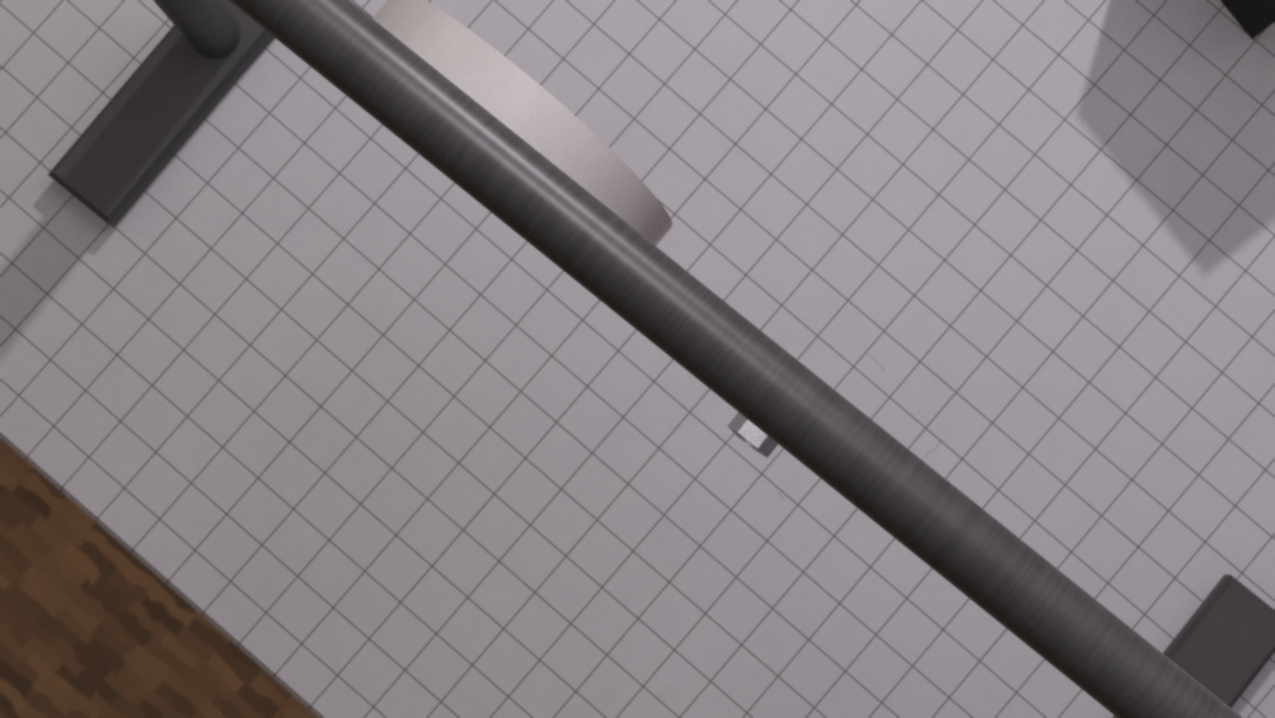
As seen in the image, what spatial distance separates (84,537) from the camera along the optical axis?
151.0cm

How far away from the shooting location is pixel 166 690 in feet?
4.92

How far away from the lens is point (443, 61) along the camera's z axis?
1.870ft

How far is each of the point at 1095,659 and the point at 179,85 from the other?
0.45 metres

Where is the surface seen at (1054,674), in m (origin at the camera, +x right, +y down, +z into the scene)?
(0.154, 0.116, 0.831)

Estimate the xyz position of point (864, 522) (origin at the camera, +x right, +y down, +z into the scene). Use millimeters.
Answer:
(84, 61, 836)

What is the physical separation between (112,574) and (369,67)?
1025mm

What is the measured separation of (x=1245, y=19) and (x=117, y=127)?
0.42 meters

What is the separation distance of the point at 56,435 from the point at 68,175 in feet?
0.32

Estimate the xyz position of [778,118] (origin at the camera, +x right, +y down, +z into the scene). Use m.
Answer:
(0.053, -0.091, 0.850)

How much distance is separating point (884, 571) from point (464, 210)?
8.15 inches

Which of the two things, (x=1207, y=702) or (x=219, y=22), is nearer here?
(x=1207, y=702)

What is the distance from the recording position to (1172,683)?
53.5 centimetres

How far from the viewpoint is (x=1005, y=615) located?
54.0cm

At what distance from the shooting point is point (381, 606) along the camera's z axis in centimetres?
83.3

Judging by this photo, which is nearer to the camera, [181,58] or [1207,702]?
[1207,702]

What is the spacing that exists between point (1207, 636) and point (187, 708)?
0.86m

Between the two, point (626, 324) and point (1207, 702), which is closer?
point (1207, 702)

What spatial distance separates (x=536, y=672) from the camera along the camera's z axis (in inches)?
32.71

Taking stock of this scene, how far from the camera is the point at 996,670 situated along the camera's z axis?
0.83m

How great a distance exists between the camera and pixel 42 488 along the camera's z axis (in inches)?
59.57
